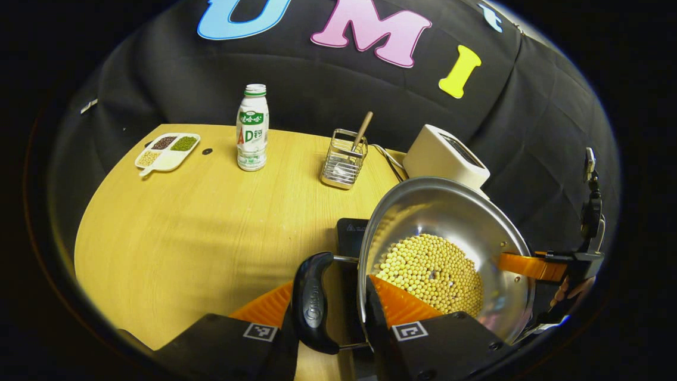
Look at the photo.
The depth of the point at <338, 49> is 17 inches.
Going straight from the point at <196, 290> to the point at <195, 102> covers 25 inches.
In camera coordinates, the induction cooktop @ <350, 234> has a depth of 10 inches.
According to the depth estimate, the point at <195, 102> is 17 inches from the camera.
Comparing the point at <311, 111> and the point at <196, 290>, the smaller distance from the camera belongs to the point at <196, 290>.
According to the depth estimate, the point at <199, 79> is 15 inches from the camera.
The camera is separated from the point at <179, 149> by 13 inches.
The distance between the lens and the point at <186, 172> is 13 inches.
